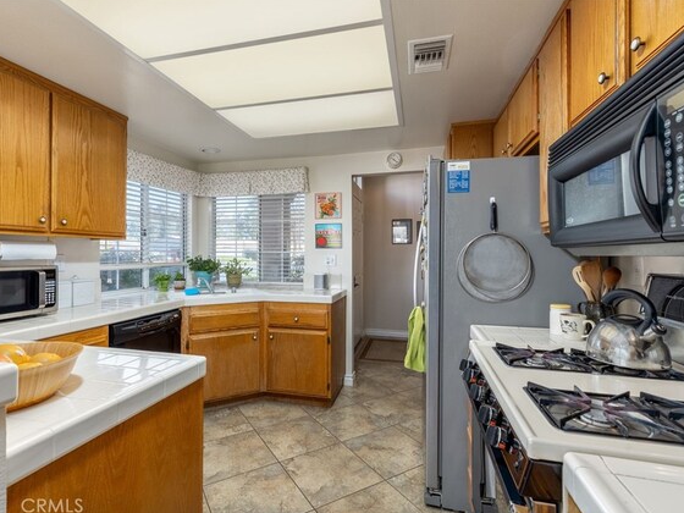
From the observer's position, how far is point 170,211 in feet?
11.3

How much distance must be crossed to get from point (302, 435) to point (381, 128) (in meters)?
2.28

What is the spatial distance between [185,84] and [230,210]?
1.95m

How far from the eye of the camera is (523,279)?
1730mm

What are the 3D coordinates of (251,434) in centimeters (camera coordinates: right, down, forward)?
(-63, 122, 243)

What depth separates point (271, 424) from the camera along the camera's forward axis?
2.58 m

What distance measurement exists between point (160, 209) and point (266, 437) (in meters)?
2.26

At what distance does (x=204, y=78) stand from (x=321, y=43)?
707mm

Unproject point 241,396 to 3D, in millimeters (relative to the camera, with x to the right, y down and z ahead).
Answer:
(-824, 1134, 2858)

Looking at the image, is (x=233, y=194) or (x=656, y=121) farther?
(x=233, y=194)

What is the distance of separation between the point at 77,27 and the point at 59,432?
1638 millimetres

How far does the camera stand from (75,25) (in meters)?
1.43

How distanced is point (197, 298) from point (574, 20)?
8.78ft

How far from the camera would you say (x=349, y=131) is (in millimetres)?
2738

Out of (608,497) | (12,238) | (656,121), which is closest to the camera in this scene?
(608,497)

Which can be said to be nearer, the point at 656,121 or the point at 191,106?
the point at 656,121

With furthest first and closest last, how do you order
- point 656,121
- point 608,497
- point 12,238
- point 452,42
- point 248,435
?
point 248,435 > point 12,238 > point 452,42 > point 656,121 > point 608,497

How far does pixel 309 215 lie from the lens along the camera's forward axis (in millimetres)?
3499

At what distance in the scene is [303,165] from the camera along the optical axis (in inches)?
138

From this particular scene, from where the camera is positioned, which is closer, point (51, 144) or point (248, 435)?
point (51, 144)

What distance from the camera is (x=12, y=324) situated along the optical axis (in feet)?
5.47

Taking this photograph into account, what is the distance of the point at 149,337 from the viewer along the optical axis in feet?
7.55

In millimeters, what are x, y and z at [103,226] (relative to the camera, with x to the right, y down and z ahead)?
(-1570, -197, 2258)
